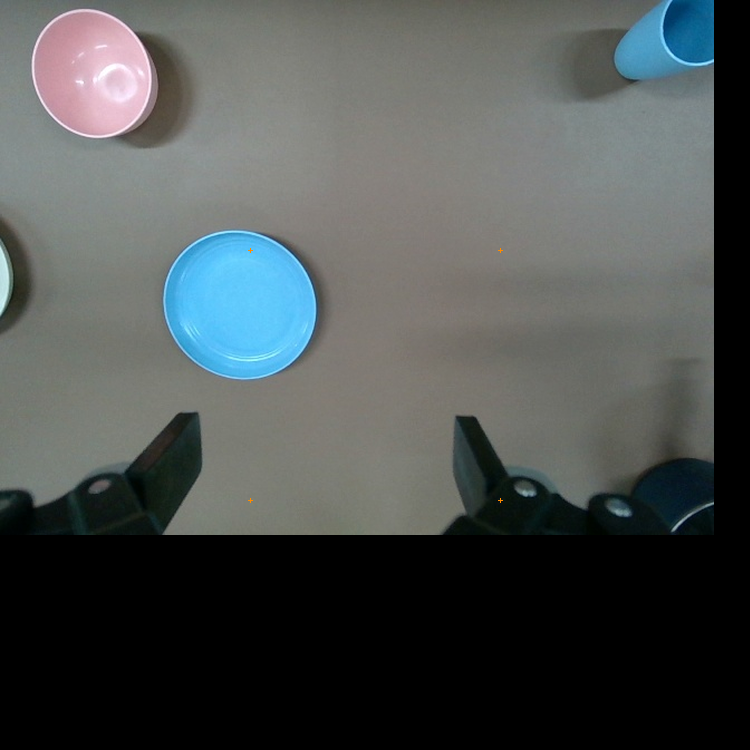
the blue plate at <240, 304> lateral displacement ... 0.145 m to the left
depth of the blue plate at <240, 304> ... 0.576 m
